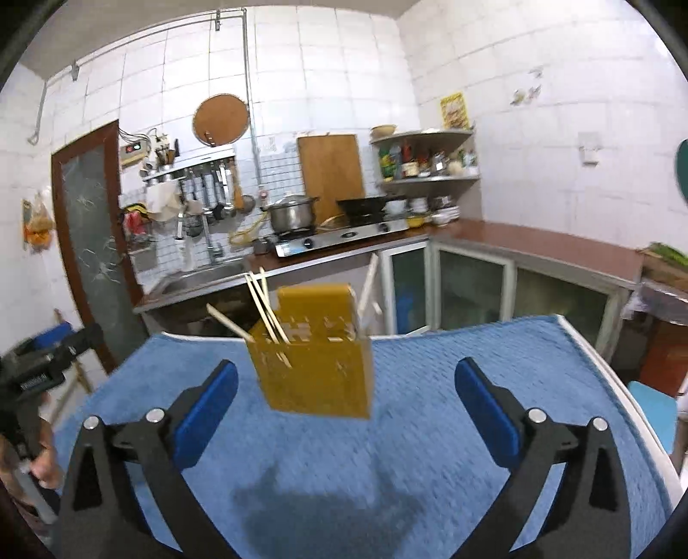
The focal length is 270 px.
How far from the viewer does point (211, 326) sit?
1224 mm

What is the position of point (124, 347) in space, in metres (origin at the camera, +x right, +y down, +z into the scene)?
(-1.602, 0.472, 1.389)

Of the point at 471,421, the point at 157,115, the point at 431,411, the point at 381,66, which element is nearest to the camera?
the point at 471,421

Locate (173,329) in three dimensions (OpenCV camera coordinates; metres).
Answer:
(-0.831, 0.227, 1.081)

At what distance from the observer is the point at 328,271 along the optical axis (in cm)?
128.7

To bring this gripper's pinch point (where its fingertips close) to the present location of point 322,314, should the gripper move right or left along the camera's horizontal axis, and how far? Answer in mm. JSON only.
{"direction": "left", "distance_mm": 32}

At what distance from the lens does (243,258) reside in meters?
1.46

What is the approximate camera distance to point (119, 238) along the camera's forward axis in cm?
121.4

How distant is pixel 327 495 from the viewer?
0.22 metres

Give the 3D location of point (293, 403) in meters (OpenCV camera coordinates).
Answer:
(-0.072, 0.170, 0.341)

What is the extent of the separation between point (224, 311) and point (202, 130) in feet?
3.70

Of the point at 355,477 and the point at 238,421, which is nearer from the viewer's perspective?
the point at 355,477

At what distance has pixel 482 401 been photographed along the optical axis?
77 millimetres

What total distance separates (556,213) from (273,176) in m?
1.73

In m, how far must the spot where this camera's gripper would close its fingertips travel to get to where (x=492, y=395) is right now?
0.07

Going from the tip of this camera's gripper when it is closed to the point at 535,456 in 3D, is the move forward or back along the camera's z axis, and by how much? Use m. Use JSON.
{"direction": "back", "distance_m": 0.085}

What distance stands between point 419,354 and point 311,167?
4.921 feet

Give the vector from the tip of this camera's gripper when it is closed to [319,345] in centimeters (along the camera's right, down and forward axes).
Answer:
(-2.9, 3.5, 16.5)

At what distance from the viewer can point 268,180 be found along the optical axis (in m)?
1.53

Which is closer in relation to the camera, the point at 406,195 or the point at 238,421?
the point at 238,421

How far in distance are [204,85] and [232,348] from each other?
1.70m

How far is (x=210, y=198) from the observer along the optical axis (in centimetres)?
138.6

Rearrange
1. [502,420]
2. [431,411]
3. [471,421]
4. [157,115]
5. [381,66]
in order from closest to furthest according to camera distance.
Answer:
[502,420], [471,421], [431,411], [157,115], [381,66]

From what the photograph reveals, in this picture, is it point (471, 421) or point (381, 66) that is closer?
point (471, 421)

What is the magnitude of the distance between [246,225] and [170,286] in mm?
611

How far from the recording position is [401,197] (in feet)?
5.78

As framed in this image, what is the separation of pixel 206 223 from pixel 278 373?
4.270 feet
